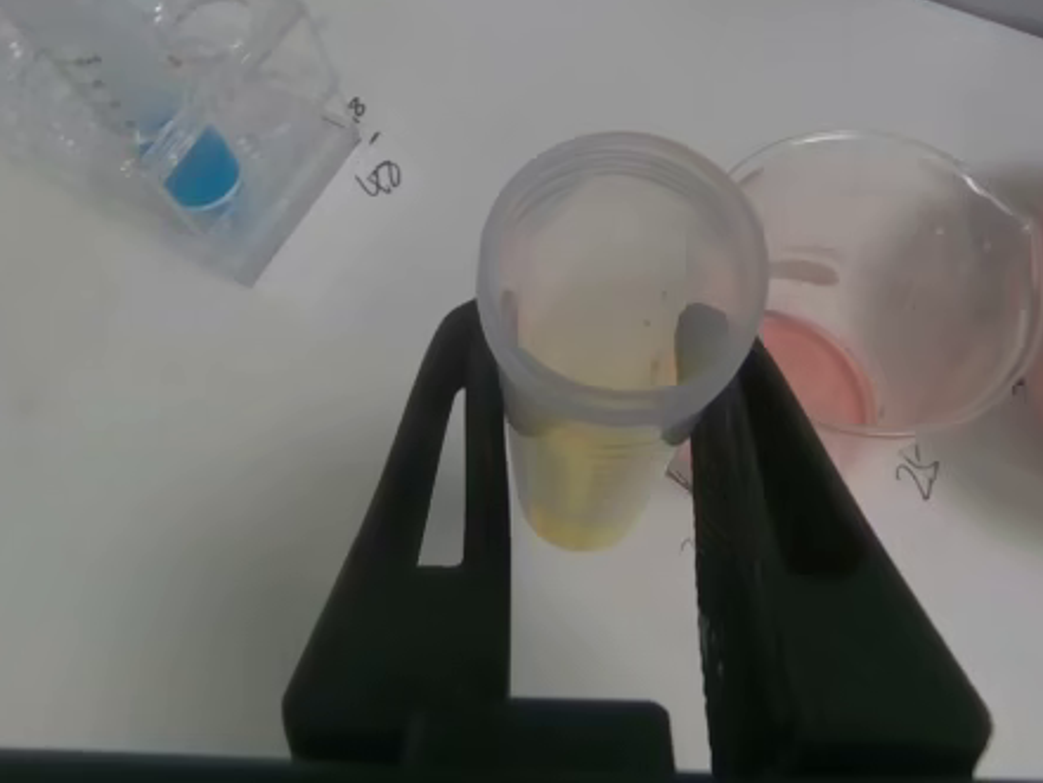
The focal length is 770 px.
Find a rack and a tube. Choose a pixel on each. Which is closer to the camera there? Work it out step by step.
Rack: at (41, 39), depth ≈ 21.6 cm
Tube: at (204, 169), depth ≈ 27.6 cm
Comparison: 21.6 < 27.6
Closer: rack
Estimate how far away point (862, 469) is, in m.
0.26
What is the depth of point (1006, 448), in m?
0.26
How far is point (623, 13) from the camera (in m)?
0.35
